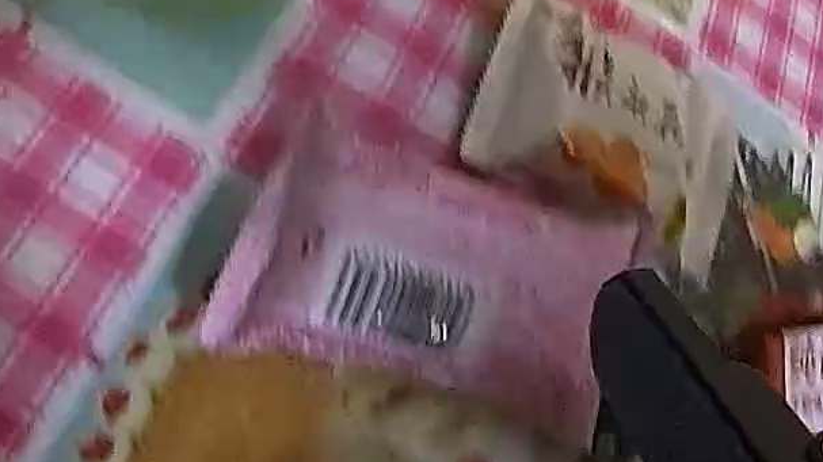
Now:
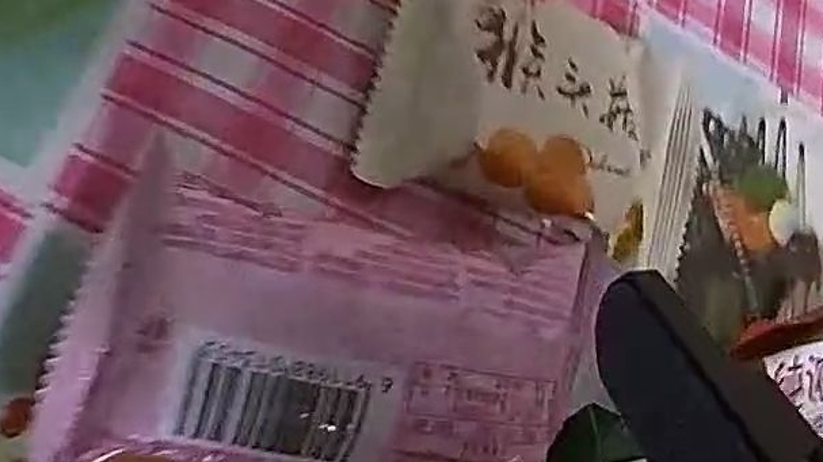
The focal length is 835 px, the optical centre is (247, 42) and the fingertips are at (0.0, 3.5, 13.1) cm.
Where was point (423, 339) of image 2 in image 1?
[515, 264]
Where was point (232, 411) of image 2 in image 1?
[369, 305]
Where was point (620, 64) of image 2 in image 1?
[673, 91]
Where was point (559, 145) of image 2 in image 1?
[622, 145]
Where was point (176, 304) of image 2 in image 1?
[331, 218]
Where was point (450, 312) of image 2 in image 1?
[536, 248]
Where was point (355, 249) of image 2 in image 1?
[468, 193]
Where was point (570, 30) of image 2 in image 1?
[634, 60]
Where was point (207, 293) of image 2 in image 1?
[355, 211]
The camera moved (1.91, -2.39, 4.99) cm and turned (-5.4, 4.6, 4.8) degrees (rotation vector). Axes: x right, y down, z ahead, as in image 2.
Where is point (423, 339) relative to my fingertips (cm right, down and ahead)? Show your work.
Match in image 1: (515, 264)
Lens distortion: significant, but it mostly cancels in the depth
With the camera's turn undone = (515, 264) rotated by (5.4, -4.6, -4.8) degrees = (452, 158)
Shift in y = 158 - 339 = -181 px
Pixels from centre = 158 - 42 = 116 px
Depth = (focal length * move down - pixels from centre * move ahead) / shift = (835 * (-2.39) - 116 * 4.99) / (-181) = (-1995.65 - 578.84) / (-181) = -2574.49 / (-181) = 14.2 cm
Right of the camera: about 3.2 cm
Down from the camera: about 5.4 cm
From the fingertips = (right, down, depth) - fingertips = (3.2, 5.4, 14.2) - (0.0, 3.5, 13.1) = (3.2, 1.9, 1.1) cm
Is that point where the fingertips would close? no
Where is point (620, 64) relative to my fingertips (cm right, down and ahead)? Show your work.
Match in image 1: (673, 91)
Lens distortion: significant, but it mostly cancels in the depth
With the camera's turn undone = (673, 91) rotated by (5.4, -4.6, -4.8) degrees = (591, -20)
Shift in y = -20 - 64 = -84 px
Pixels from centre = -20 - 42 = -62 px
Depth = (focal length * move down - pixels from centre * move ahead) / shift = (835 * (-2.39) - (-62) * 4.99) / (-84) = (-1995.65 - (-309.38)) / (-84) = -1686.27 / (-84) = 20.1 cm
Right of the camera: about 9.7 cm
Down from the camera: about 0.6 cm
From the fingertips = (right, down, depth) - fingertips = (9.7, 0.6, 20.1) - (0.0, 3.5, 13.1) = (9.7, -2.9, 7.0) cm
Is that point where the fingertips would close? no
